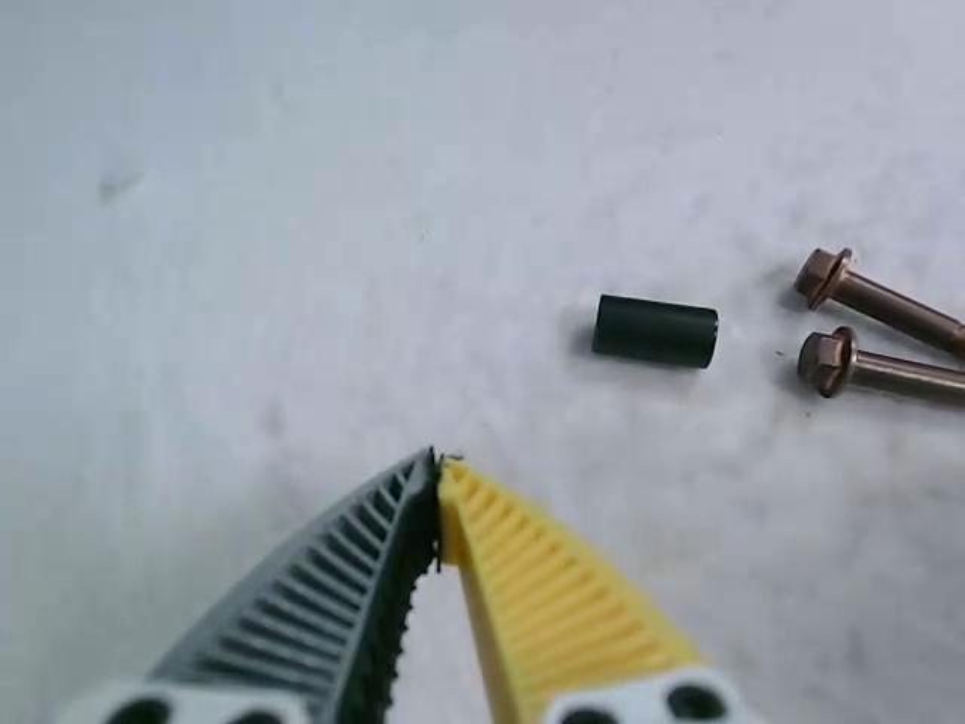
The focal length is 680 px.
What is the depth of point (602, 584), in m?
0.093
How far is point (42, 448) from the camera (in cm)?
18.7
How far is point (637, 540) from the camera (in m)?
0.170
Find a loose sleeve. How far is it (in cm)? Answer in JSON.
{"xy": [655, 331], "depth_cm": 18.5}
